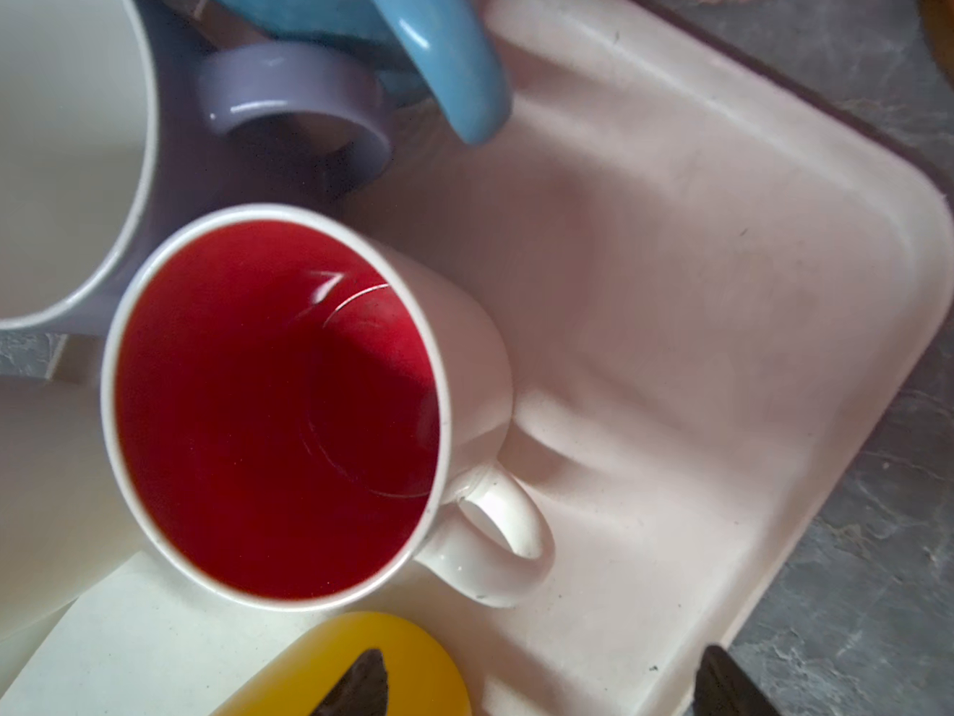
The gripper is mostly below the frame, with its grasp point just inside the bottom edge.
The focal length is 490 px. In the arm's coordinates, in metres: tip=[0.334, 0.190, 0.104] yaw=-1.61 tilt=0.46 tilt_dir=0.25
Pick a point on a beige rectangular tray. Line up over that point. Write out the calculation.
Beige rectangular tray: at (703, 254)
Spot straight below the gripper: (570, 545)
Offset right in the picture ≈ 0.046 m
Offset up in the picture ≈ 0.098 m
Picture right, in the arm's axes = (cos(yaw), sin(yaw)) = (cos(-1.61), sin(-1.61)) = (-0.039, -0.999)
Picture up, in the arm's axes = (-sin(yaw), cos(yaw)) = (0.999, -0.039)
Move = offset right * picture right + offset up * picture up = 0.046 * (-0.039, -0.999) + 0.098 * (0.999, -0.039) = (0.096, -0.050) m
Goal = tip + move = (0.334, 0.190) + (0.096, -0.050) = (0.430, 0.140) m
Length of the move = sqrt(0.096^2 + (-0.050)^2) = 0.108 m
Lined up before the move (within 0.02 m)? 0.108 >= 0.02, so no
